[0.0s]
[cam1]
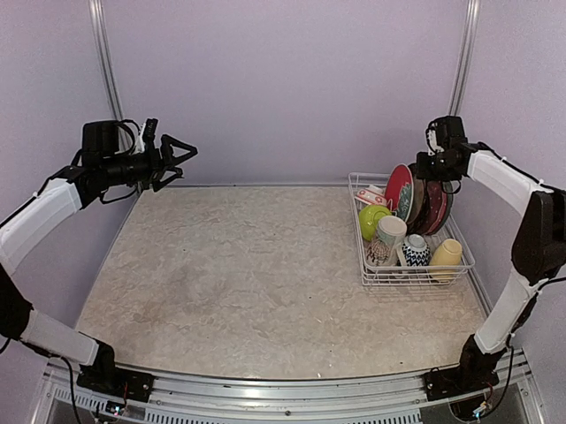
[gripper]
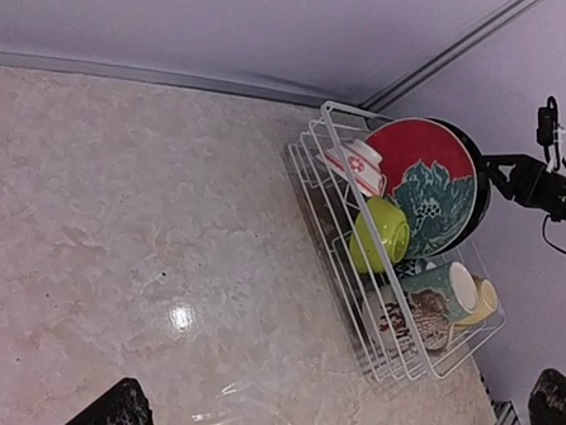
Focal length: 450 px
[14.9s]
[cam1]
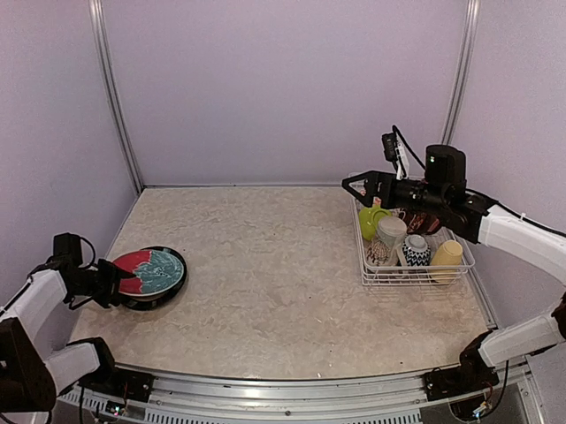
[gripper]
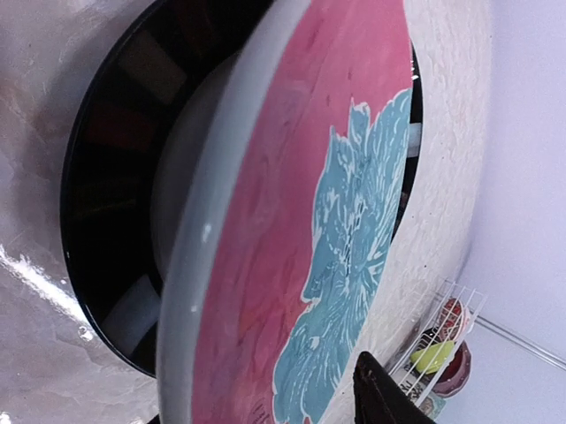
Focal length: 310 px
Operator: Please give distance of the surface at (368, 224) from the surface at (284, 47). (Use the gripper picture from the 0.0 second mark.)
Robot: Somewhere around 312 mm.
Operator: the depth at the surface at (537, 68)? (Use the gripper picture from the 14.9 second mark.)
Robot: The surface at (537, 68) sits about 350 mm away.
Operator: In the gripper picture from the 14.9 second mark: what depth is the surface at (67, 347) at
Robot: Depth: 108 mm.
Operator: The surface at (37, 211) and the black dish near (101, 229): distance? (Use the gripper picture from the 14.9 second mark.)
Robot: ~33 mm
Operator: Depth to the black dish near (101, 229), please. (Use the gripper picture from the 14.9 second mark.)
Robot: 81 mm or so.
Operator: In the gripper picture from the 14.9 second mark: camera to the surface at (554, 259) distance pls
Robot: It's about 544 mm away.
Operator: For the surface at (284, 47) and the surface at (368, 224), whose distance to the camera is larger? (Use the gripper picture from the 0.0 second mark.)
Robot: The surface at (284, 47) is the more distant one.
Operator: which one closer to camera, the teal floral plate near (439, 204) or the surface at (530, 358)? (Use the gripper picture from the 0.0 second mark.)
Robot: The teal floral plate near (439, 204) is nearer.
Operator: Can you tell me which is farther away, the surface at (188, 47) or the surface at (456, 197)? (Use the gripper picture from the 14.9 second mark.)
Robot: Probably the surface at (456, 197).
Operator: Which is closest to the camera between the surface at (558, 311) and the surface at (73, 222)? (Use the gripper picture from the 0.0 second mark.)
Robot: The surface at (73, 222) is closer to the camera.
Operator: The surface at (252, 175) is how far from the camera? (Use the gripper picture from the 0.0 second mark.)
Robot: It's about 621 mm away.
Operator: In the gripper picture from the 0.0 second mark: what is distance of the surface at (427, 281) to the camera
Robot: 541 mm from the camera.
